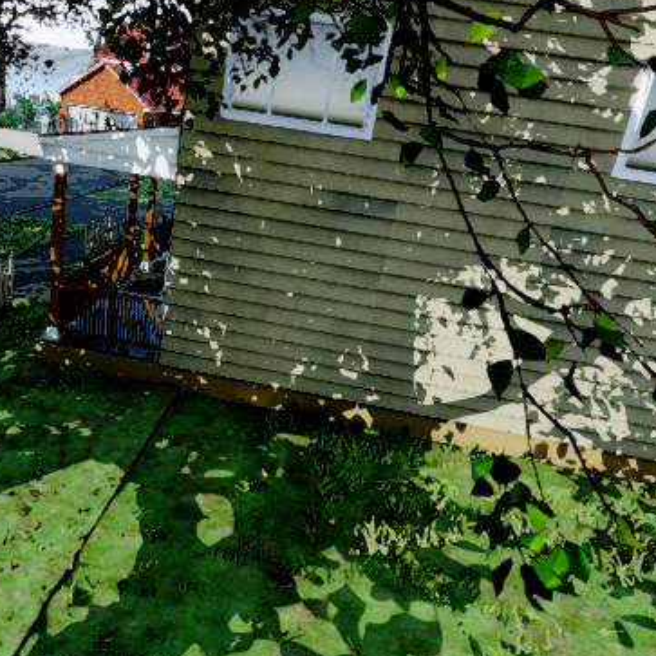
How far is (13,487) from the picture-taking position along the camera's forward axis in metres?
6.06

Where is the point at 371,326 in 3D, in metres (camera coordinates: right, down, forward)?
(0.58, -0.05, 8.34)

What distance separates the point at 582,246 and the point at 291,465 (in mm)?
4711

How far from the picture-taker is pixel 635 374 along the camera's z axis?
27.8 feet

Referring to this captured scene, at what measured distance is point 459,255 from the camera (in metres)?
7.96

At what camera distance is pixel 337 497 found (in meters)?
6.85

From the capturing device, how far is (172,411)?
27.0ft

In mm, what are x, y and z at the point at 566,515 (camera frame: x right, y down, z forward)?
(2928, 2321, 7813)

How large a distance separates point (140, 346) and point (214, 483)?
9.41 feet

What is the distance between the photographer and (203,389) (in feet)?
28.8

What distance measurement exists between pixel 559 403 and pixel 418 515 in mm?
2864

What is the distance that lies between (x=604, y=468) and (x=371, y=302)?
4.17 m

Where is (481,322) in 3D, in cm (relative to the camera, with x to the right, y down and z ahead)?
(207, -10, 827)

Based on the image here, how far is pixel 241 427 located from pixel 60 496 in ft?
8.86

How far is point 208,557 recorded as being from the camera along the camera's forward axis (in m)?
5.82

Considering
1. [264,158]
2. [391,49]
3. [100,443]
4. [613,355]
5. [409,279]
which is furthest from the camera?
[409,279]

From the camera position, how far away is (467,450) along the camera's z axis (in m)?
8.73

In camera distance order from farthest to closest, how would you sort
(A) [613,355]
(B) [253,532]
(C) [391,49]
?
1. (B) [253,532]
2. (A) [613,355]
3. (C) [391,49]

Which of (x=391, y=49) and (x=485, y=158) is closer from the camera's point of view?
(x=391, y=49)

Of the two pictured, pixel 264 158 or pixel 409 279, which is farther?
pixel 409 279

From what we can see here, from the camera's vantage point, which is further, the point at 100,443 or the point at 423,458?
the point at 423,458

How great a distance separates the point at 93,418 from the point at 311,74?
5368 mm

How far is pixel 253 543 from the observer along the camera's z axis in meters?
6.02
